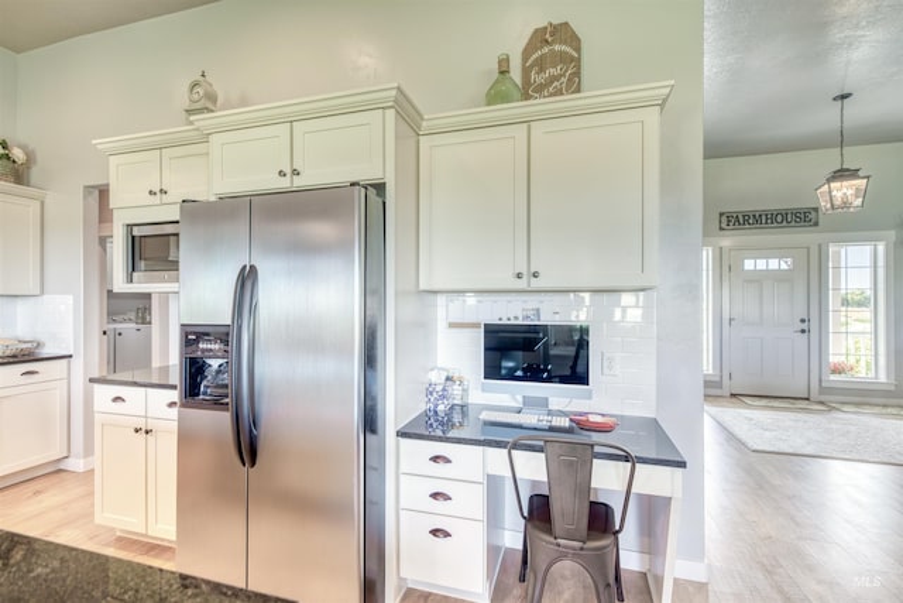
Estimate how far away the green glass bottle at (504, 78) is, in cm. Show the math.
Edges: (504, 53), (504, 104)
True size: about 26.1 cm
Size in pixels = 104 - 53 = 51 px
Focal length: about 420 px
Depth = focal length * true size / size in pixels = 420 * 26.1 / 51 = 214.9 cm
